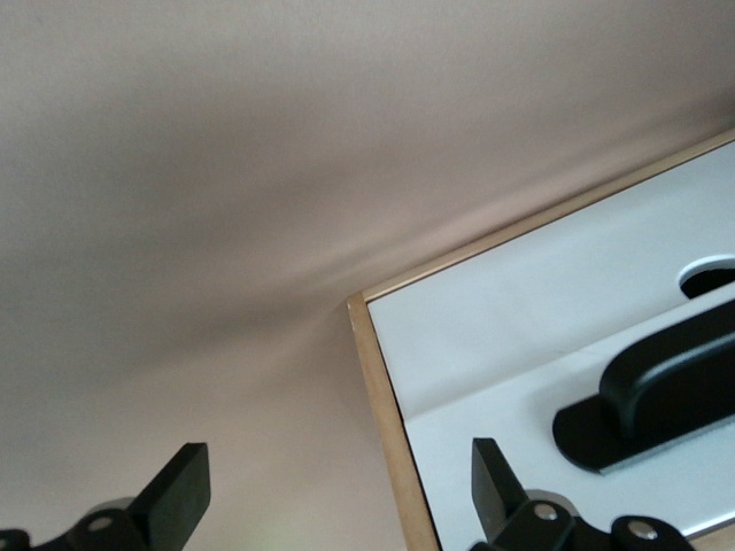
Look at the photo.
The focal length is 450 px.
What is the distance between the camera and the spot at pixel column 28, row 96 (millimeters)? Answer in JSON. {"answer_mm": 200}
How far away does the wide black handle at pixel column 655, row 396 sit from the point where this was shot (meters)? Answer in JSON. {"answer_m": 0.165}
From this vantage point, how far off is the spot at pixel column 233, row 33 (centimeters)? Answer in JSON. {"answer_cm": 20.4}
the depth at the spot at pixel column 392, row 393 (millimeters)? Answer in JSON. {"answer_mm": 230}
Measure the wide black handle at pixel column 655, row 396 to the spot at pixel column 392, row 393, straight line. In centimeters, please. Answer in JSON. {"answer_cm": 11.6}
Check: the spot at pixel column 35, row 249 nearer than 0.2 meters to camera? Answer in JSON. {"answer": false}
